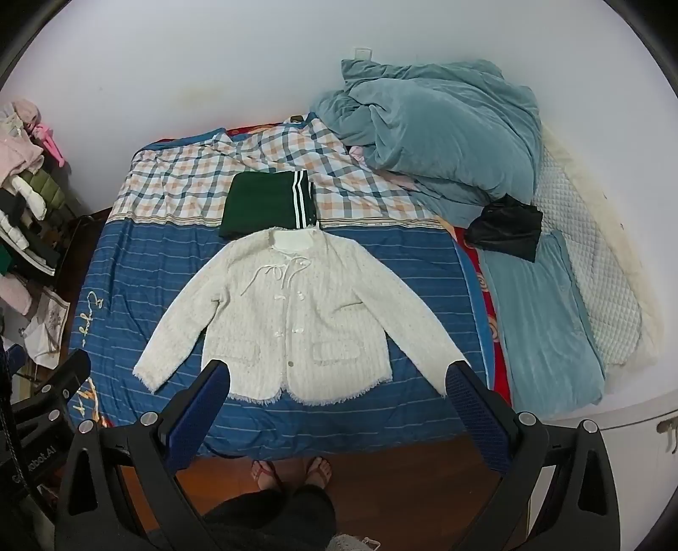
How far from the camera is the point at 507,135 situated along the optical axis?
719 millimetres

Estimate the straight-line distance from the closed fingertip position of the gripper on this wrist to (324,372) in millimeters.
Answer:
571

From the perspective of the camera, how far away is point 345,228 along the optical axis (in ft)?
2.954

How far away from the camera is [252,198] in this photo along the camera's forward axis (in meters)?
0.913

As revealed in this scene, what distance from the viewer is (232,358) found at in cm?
65.6

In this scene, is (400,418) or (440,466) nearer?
(400,418)

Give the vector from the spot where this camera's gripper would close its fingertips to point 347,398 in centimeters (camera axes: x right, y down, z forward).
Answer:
(2.0, 25.0, 51.0)

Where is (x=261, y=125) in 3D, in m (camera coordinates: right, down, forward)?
(-0.426, -0.886, 1.188)

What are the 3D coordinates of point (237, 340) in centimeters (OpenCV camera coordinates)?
(-28.4, 14.8, 68.6)

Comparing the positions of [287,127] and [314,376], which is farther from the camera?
[287,127]

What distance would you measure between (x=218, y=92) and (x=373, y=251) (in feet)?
3.761

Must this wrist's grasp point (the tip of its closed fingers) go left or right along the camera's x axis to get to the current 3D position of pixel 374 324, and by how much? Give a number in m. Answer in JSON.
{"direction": "right", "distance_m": 0.100}

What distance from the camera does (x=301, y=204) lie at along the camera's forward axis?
899mm

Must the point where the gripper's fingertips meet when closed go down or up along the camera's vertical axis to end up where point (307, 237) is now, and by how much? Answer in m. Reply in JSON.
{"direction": "up", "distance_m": 0.202}

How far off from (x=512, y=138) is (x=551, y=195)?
29.8 cm

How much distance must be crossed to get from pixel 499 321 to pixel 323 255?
2.124 ft

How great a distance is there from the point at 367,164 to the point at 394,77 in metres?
0.503

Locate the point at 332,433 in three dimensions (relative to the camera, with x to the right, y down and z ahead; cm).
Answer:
(-1.7, 37.4, 60.0)

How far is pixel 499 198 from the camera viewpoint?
31.75 inches

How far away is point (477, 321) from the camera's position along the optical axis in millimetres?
780

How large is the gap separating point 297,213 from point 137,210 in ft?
2.500

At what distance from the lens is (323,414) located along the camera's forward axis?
0.619m

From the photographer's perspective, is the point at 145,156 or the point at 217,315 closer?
the point at 217,315

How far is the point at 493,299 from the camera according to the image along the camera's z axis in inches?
32.73

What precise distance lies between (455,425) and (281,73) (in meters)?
1.612
